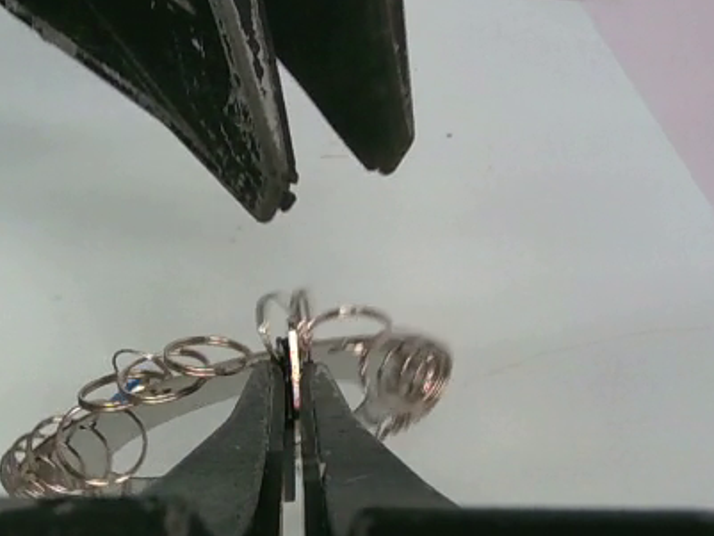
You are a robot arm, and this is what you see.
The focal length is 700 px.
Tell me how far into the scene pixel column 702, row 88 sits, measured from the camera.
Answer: 699 mm
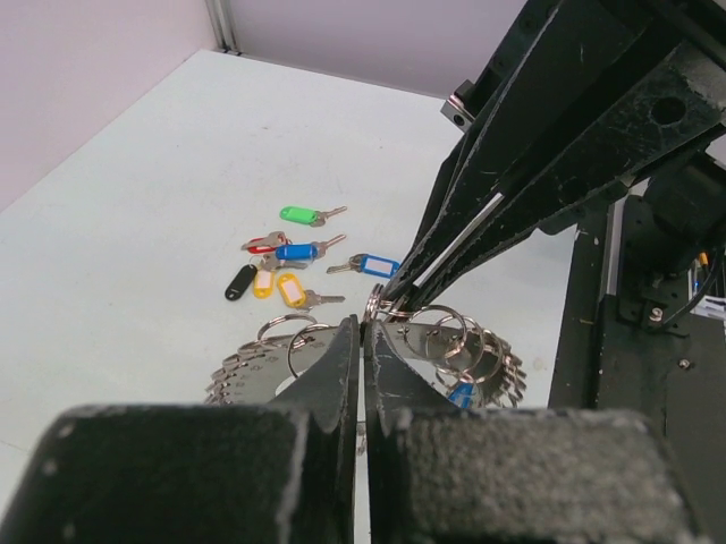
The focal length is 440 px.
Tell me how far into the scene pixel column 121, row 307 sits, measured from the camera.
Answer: 483 mm
